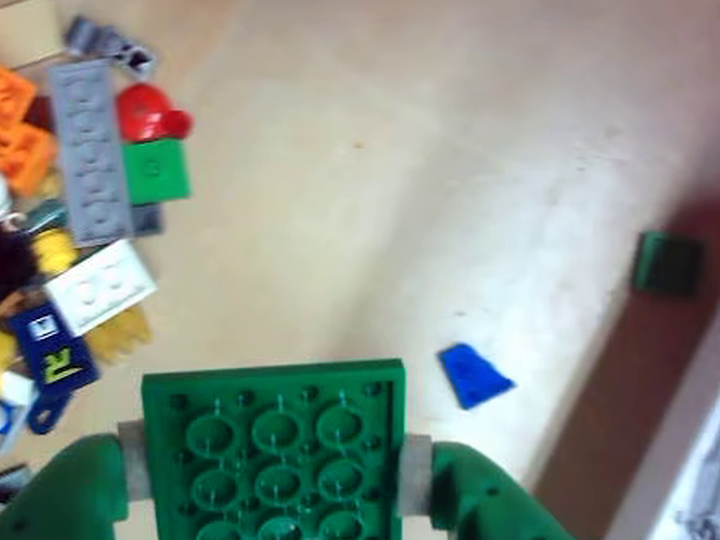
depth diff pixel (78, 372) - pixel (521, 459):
-2.6cm.
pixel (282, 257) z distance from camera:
18.3cm.
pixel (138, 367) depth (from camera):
17.8cm.
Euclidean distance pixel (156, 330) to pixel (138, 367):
1.4cm.
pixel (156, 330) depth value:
17.9cm.
